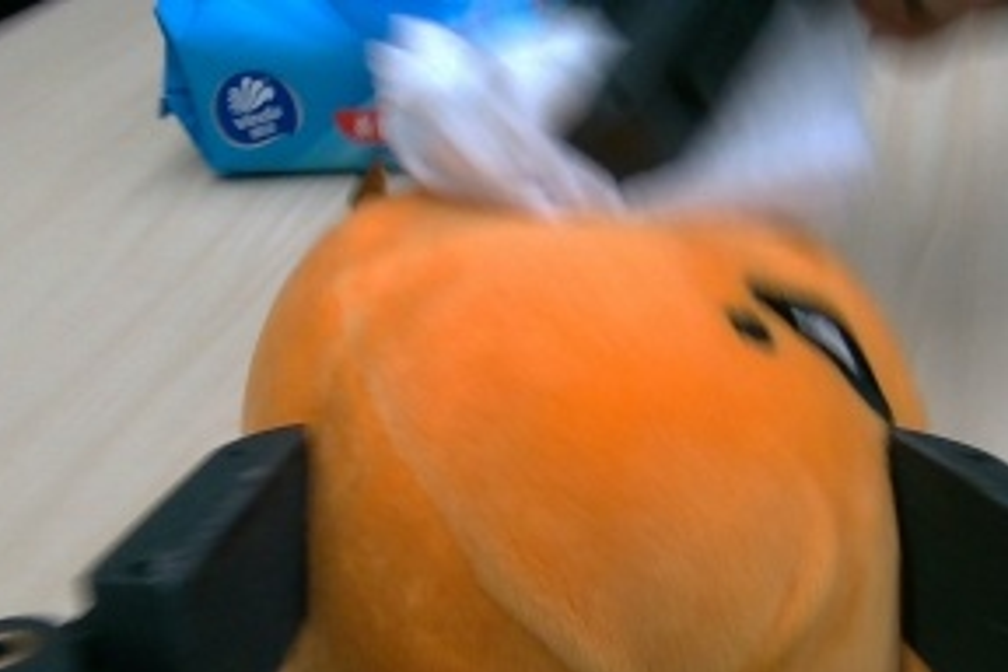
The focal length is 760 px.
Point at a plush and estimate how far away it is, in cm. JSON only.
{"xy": [603, 659], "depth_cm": 7.0}
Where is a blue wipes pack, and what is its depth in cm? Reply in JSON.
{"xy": [271, 92], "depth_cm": 29.0}
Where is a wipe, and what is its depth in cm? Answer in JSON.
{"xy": [484, 92], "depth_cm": 10.7}
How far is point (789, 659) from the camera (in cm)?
7.3
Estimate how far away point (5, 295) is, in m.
0.280
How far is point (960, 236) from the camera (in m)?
0.263
